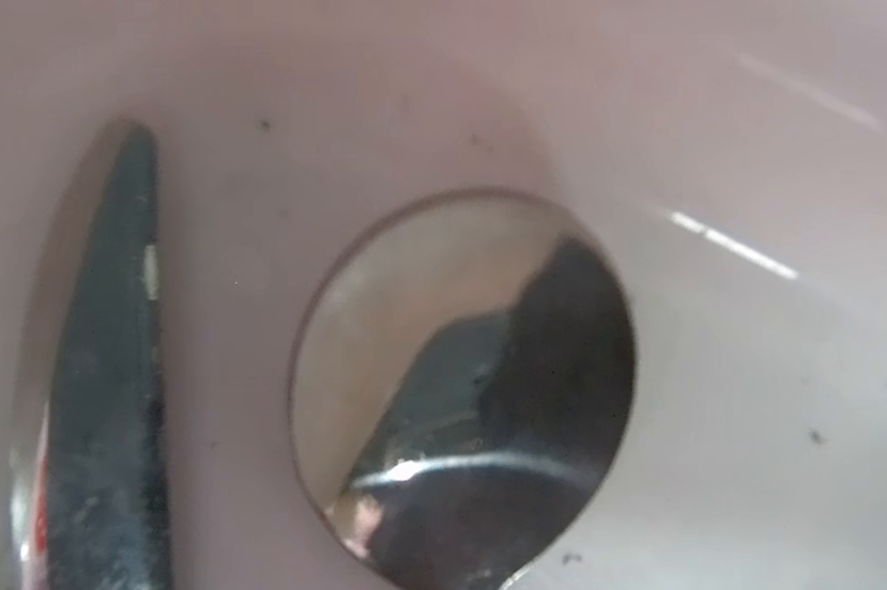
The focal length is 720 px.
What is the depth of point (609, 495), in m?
0.088
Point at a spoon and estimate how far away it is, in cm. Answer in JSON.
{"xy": [469, 368], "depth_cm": 8.0}
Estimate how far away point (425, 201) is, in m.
0.075
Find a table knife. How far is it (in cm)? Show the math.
Location: (110, 469)
Endpoints: (17, 553), (170, 548)
Size in the image = √((170 - 17)² + (553 - 548)²) = 153 px
Actual size ≈ 1.7 cm
Depth = focal length × actual size / size in the image = 720 × 1.7 / 153 = 8.0 cm
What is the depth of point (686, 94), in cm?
7.4
